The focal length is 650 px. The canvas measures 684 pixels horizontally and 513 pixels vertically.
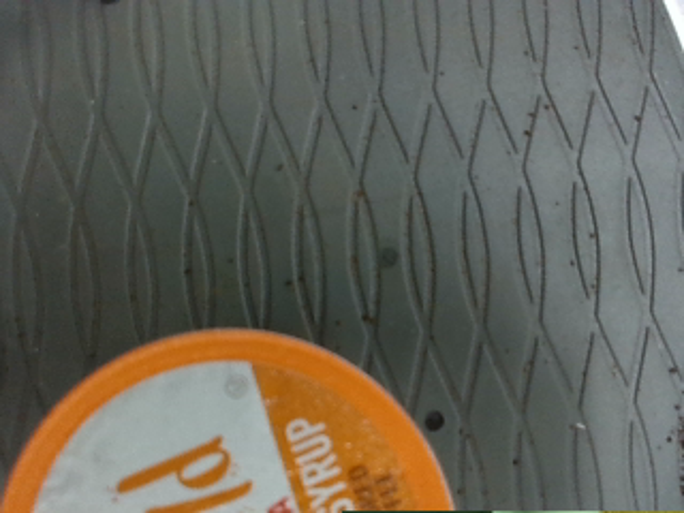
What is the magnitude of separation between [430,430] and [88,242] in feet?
0.226

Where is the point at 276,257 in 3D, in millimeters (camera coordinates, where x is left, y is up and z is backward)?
(14, 0, -117)

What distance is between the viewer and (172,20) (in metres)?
0.118

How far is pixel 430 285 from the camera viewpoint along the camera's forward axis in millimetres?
118

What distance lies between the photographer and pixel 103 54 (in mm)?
118

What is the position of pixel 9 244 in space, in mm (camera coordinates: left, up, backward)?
(60, 2, -115)

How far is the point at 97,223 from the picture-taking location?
0.116 meters

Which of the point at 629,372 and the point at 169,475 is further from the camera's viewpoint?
the point at 629,372

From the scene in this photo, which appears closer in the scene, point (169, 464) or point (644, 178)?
point (169, 464)

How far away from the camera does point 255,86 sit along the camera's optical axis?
11.9 cm

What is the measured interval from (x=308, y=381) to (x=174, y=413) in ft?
0.049

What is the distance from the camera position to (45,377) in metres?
0.114

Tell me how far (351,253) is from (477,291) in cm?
2.4

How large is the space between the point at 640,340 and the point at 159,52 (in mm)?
101

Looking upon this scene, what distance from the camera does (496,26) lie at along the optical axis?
0.121 metres

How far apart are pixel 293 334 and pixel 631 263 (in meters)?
0.063

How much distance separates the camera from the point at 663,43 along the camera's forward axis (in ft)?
0.400

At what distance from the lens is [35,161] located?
0.116 metres

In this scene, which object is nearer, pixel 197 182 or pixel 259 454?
pixel 259 454

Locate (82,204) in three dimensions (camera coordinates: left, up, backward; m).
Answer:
(0.048, 0.009, -0.116)
